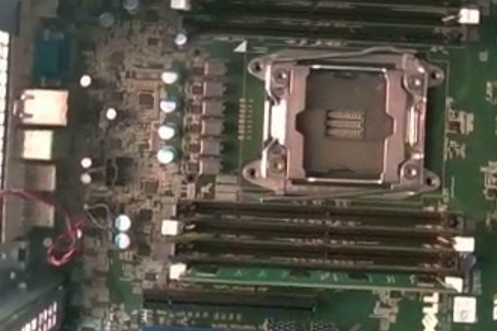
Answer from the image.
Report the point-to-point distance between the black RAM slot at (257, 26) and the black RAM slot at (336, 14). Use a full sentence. The vector from the black RAM slot at (257, 26) to the black RAM slot at (336, 14) has a length of 4.2 cm.
